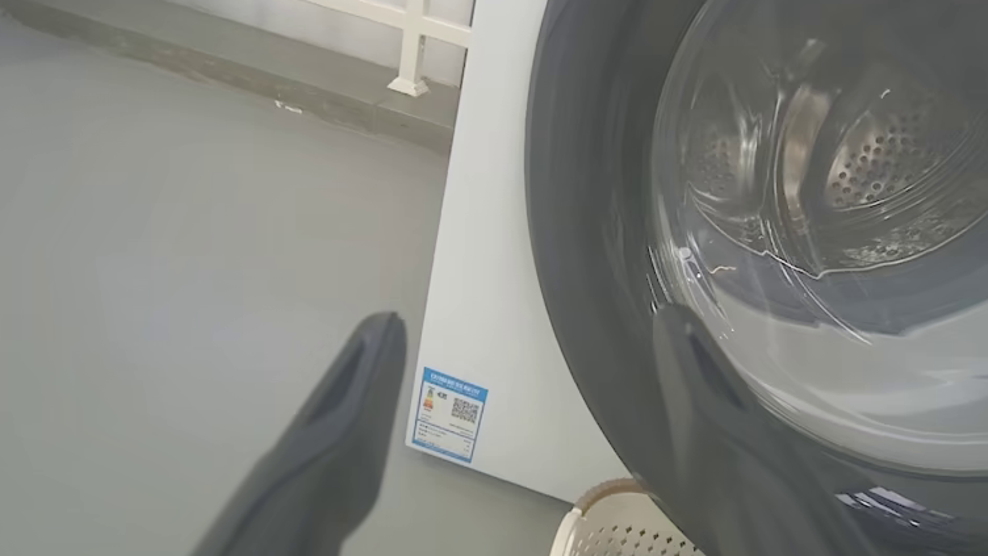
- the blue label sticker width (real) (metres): 0.06
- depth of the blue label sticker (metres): 0.59
